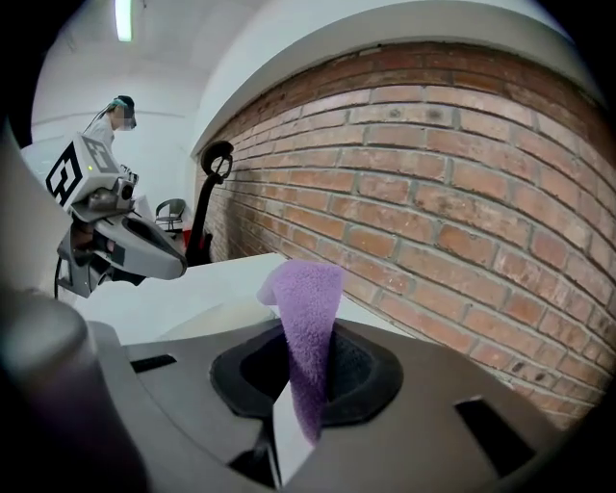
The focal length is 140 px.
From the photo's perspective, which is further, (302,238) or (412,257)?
(302,238)

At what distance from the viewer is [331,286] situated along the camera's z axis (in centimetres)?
8.0

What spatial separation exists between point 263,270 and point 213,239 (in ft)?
3.812

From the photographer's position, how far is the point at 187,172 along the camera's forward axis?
6.602ft

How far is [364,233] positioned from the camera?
313 mm

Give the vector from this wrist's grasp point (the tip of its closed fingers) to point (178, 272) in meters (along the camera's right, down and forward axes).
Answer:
(-0.134, -0.023, 0.018)

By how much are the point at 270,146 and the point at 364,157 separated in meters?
0.406

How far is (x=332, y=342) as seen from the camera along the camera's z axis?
2.98 inches

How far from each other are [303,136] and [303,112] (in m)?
0.098

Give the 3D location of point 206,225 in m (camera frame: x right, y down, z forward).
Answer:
(-1.152, -0.219, 1.433)

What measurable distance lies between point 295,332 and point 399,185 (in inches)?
12.14

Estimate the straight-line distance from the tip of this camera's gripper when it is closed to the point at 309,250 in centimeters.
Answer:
32.4

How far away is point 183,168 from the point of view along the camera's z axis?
194.6 centimetres

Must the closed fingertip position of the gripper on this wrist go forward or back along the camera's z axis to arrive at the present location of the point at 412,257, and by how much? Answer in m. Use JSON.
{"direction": "forward", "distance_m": 0.144}

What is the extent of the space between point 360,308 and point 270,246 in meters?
0.395

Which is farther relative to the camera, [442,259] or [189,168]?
[189,168]

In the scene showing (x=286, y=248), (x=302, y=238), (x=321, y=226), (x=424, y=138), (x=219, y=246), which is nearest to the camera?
(x=424, y=138)

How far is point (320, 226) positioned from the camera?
15.44 inches

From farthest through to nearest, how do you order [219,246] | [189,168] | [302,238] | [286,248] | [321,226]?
1. [189,168]
2. [219,246]
3. [286,248]
4. [302,238]
5. [321,226]

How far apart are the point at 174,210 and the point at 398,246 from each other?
3160 mm

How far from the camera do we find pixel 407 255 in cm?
25.6

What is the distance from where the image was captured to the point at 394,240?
0.892ft

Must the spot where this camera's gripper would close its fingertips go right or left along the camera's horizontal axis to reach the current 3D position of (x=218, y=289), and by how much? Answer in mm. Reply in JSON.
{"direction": "left", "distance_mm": 197}

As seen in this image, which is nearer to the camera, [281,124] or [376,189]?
[376,189]

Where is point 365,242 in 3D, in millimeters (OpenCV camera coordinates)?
(127, -7, 314)

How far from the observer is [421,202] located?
8.99 inches

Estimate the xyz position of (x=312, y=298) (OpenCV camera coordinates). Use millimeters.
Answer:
(2, 29, 76)
